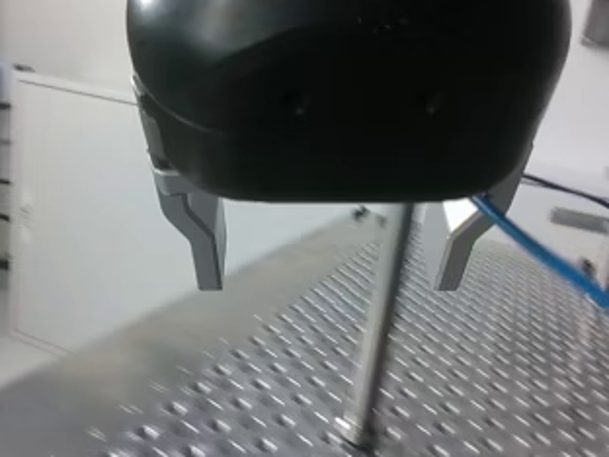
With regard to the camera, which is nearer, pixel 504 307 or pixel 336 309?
pixel 336 309

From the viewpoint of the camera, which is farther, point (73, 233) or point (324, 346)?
point (73, 233)

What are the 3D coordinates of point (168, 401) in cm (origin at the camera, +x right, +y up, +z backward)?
(-5.6, -7.2, -24.2)

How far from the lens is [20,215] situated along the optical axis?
1513 millimetres

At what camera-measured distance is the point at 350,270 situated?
0.468 meters

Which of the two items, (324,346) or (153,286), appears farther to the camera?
(153,286)

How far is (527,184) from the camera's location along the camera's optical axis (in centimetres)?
107.6

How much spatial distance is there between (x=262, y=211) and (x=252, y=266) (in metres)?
0.839

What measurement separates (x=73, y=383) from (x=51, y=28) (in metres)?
1.693

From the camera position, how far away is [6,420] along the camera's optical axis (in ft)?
0.690

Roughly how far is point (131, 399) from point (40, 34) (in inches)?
68.28

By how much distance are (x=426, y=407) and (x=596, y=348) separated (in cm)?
17.8

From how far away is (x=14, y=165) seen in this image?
4.877ft

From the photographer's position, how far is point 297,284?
414 millimetres

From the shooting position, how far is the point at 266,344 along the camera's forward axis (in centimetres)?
31.0

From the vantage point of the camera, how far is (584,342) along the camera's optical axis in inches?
15.84

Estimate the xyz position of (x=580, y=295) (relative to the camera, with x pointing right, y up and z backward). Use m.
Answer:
(0.235, -0.058, -0.515)
